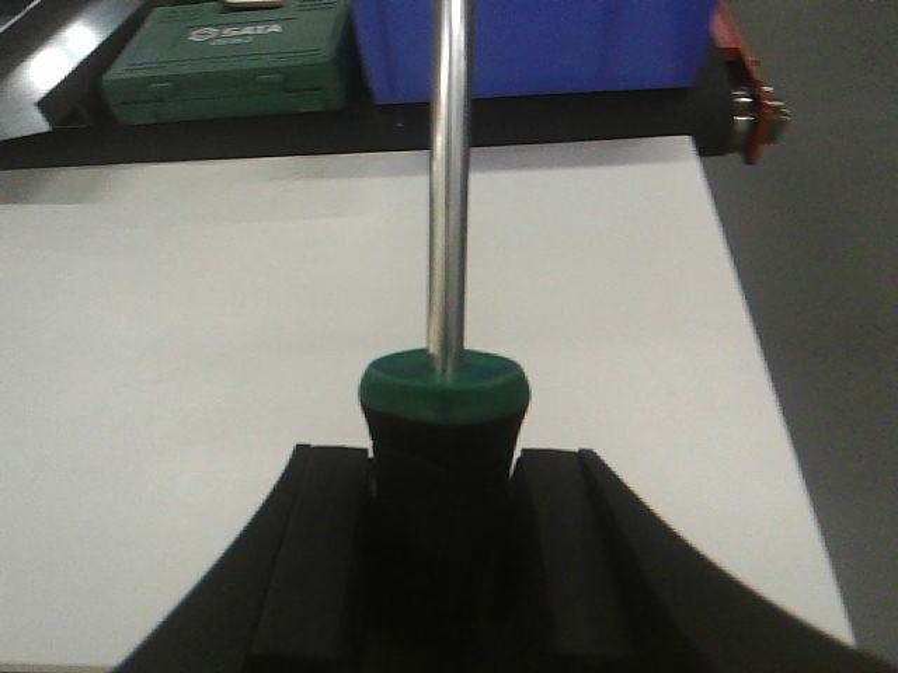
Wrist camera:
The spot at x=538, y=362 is 0.0 cm above the work surface.
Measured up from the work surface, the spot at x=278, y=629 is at 43.8 cm.
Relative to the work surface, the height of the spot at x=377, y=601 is 41.2 cm.
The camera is 50.9 cm above the work surface.
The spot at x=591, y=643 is 43.1 cm above the work surface.
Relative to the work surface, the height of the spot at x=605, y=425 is 0.0 cm.
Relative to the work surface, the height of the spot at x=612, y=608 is 42.8 cm.
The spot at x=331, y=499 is 42.6 cm above the work surface.
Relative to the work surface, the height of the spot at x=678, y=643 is 43.7 cm.
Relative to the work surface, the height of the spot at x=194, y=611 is 43.8 cm.
